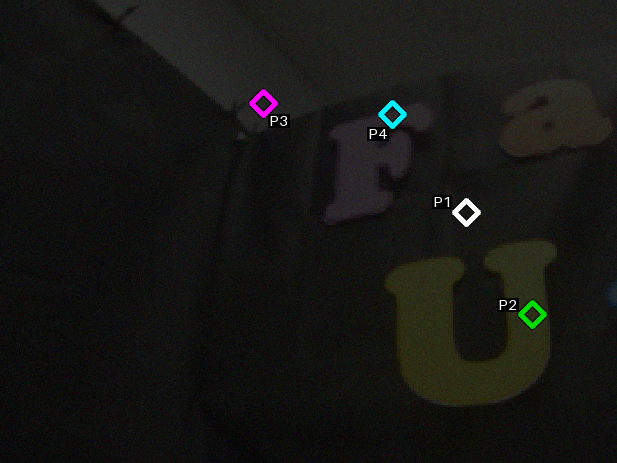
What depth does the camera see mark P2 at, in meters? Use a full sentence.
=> The estimated depth of mark P2 from the camera is 0.795 meters.
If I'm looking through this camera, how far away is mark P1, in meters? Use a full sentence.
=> In camera coordinates, mark P1 has a depth of 0.986 meters.
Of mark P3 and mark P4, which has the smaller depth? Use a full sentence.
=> In the comparison between mark P3 and mark P4, the closer to the camera is mark P4.
